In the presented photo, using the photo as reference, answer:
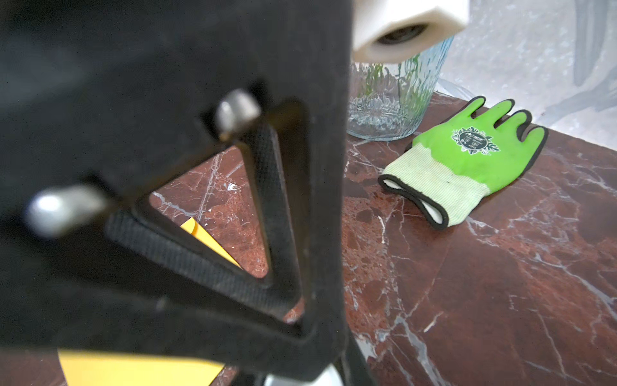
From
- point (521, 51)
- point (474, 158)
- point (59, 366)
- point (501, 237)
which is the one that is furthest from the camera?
point (521, 51)

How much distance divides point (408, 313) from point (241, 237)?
0.457ft

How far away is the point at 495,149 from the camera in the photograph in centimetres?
23.4

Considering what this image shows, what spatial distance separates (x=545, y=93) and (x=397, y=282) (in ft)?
1.171

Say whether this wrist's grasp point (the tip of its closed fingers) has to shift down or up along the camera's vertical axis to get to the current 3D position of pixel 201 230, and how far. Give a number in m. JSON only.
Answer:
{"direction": "up", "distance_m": 0.021}

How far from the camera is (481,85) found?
1.139ft

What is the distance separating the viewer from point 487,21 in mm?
312

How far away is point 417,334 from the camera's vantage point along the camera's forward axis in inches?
5.58

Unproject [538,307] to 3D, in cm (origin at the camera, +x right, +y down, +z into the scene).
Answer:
(16.5, 7.3, 15.0)

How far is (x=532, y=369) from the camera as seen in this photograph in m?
0.129

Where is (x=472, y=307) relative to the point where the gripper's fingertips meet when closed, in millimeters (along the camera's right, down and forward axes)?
(119, 23, 57)

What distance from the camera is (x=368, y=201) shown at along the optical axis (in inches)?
8.41

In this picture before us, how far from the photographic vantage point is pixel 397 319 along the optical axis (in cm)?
14.7

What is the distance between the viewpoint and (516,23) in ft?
0.961

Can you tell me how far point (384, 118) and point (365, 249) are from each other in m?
0.158

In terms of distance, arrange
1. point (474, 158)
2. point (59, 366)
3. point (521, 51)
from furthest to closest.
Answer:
point (521, 51) > point (474, 158) > point (59, 366)

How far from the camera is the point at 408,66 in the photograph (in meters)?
0.226

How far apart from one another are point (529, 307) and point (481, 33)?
1.179 ft

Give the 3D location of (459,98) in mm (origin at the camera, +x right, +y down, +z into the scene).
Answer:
(253, -142, 345)

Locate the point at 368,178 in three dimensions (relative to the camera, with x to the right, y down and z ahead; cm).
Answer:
(7.2, -1.6, 23.4)

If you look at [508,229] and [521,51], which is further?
[521,51]

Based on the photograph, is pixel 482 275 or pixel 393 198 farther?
pixel 393 198

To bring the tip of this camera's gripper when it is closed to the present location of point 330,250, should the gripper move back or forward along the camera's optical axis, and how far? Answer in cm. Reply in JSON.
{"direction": "back", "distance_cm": 4.6}

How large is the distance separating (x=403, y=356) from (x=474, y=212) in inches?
5.64

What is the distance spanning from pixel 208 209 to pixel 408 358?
19.2cm

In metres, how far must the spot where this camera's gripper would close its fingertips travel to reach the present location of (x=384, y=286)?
0.092

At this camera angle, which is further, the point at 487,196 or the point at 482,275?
the point at 487,196
